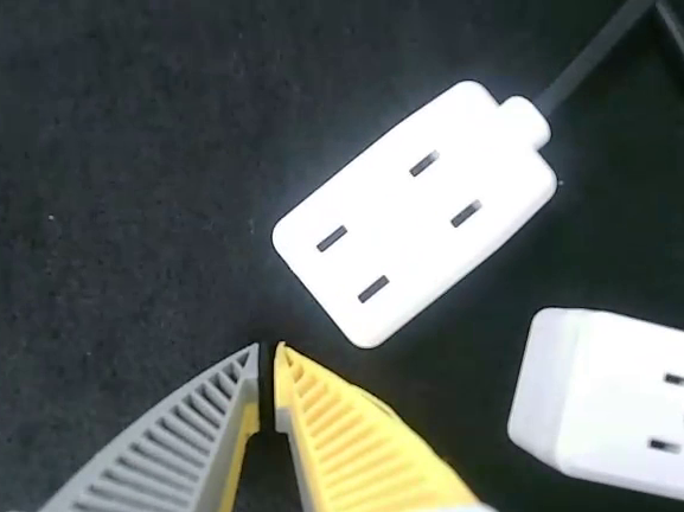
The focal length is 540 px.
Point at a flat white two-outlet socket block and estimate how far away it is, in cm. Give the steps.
Pixel: (419, 226)
Endpoints: (313, 295), (538, 112)
Size in the image = √((538 − 313)² + (295 − 112)²) = 290 px
Actual size ≈ 5.5 cm
Distance = focal length × actual size / size in the image = 540 × 5.5 / 290 = 10.2 cm
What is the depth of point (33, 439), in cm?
12.2
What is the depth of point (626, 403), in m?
0.096
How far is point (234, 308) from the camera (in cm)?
12.0
